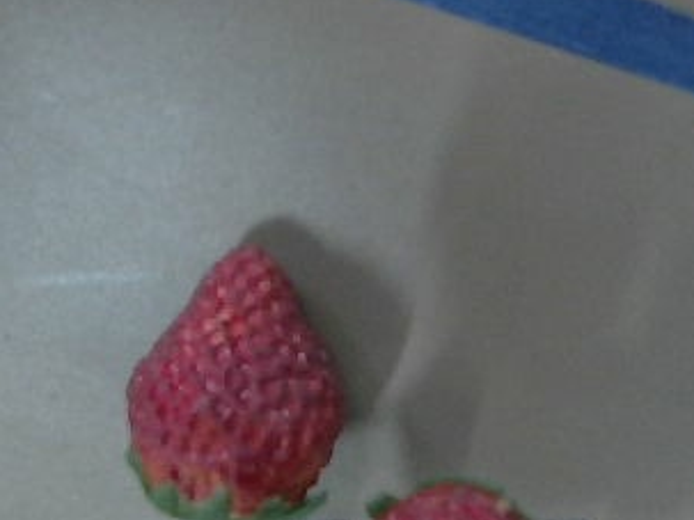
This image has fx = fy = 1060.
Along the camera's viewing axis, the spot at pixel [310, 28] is 15cm out.
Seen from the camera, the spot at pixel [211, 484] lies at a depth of 14cm.
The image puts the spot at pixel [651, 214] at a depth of 15cm.
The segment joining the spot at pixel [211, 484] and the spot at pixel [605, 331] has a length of 6cm.
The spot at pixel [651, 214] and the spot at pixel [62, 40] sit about 9cm from each other.
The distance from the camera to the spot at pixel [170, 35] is 15cm.
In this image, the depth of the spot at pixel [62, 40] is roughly 15cm.
